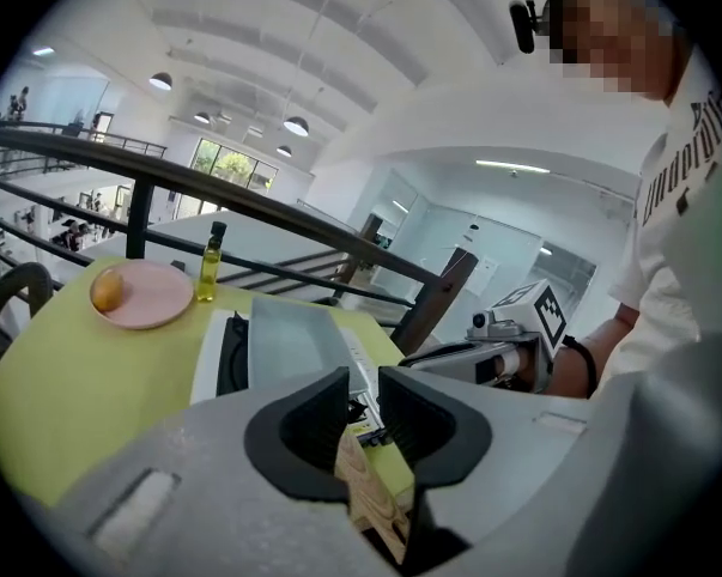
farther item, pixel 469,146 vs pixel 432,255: pixel 432,255
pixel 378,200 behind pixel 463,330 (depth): 0.61 m
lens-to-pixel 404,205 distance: 3.71 m
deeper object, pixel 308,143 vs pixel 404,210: pixel 308,143
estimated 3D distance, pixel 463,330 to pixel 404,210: 2.80 m
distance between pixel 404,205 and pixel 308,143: 4.21 m
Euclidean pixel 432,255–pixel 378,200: 1.61 m
